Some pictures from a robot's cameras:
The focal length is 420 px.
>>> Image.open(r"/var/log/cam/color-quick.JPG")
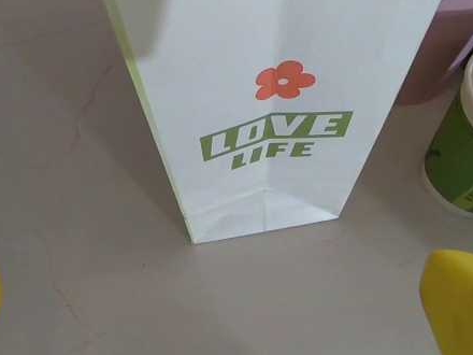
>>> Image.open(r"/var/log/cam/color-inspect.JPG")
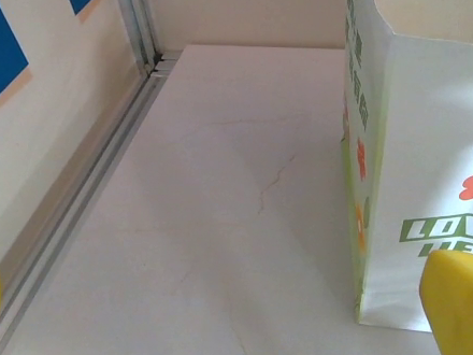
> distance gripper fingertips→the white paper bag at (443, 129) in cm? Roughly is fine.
16 cm away.
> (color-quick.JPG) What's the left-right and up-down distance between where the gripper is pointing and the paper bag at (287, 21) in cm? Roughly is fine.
Go 3 cm to the right and 4 cm up.
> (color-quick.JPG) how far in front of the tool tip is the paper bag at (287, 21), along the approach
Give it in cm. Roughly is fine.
Looks like 8 cm.
